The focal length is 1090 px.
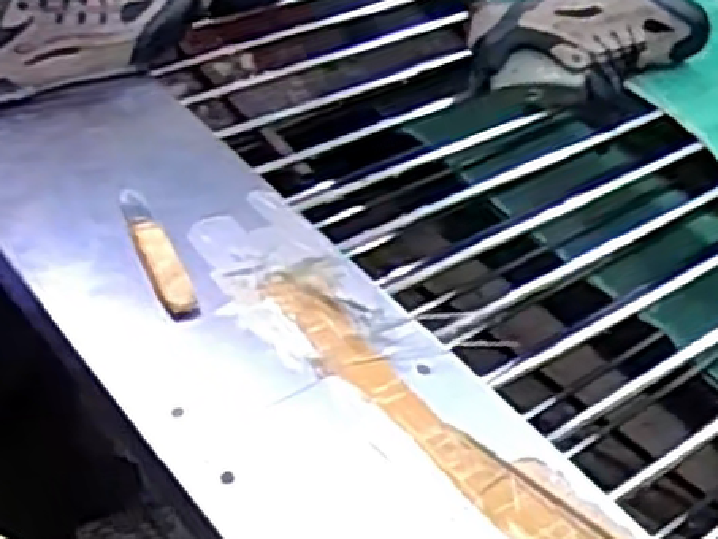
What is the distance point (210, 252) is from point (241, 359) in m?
0.136

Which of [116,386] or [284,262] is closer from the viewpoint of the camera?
[116,386]

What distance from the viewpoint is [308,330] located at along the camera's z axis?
884 millimetres

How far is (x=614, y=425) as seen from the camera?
4.288 ft

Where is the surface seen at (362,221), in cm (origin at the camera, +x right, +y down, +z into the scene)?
(0.5, -5.5, 125.3)

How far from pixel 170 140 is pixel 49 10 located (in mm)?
169

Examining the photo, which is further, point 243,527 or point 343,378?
point 343,378

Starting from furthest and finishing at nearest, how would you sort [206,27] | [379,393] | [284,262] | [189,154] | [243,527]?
[206,27] → [189,154] → [284,262] → [379,393] → [243,527]

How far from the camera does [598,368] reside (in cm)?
135.7

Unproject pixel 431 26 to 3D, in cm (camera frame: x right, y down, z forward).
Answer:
(9.2, -30.4, 135.4)

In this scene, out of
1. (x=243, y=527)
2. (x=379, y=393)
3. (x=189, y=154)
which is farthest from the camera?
(x=189, y=154)

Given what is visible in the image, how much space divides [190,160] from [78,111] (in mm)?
133

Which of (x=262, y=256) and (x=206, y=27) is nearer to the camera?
(x=262, y=256)

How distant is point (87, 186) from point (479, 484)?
1.610 ft

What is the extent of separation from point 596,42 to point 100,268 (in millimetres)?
586

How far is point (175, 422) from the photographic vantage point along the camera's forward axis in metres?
0.820

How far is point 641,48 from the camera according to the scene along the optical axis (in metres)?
1.186

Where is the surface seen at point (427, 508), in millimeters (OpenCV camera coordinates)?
(48, 167, 762)

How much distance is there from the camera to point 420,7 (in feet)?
4.498

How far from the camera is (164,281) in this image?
0.899 m

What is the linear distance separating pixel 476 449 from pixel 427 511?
0.210ft

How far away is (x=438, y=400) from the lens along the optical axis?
2.760ft

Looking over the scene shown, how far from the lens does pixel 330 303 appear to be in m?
0.907
